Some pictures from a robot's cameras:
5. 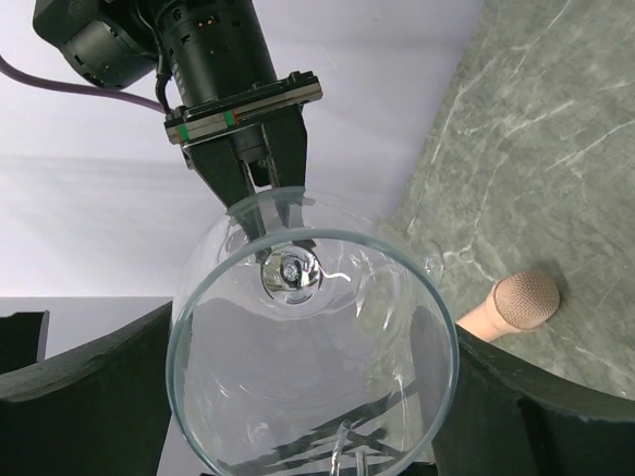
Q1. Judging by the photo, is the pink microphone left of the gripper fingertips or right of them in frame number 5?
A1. Right

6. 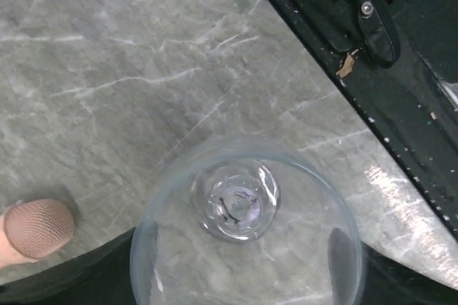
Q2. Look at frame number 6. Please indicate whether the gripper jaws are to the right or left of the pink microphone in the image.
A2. Right

